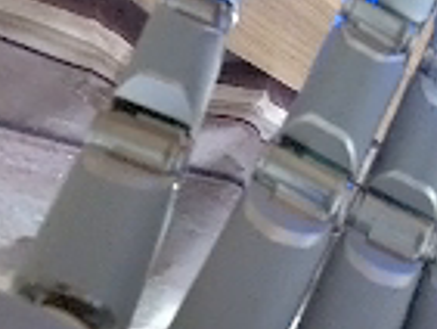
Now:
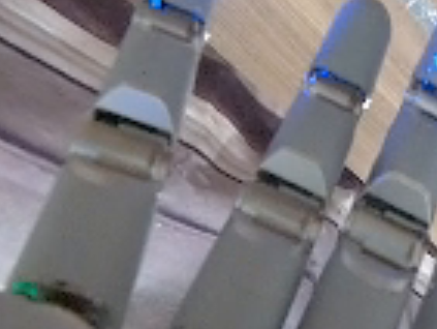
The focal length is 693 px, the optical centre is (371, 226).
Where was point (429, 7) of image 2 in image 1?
out of view
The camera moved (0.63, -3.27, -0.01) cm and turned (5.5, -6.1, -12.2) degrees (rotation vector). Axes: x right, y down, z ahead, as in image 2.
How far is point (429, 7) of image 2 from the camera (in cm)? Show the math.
In image 1: out of view, so can't triangulate
Estimated depth ≈ 28.8 cm
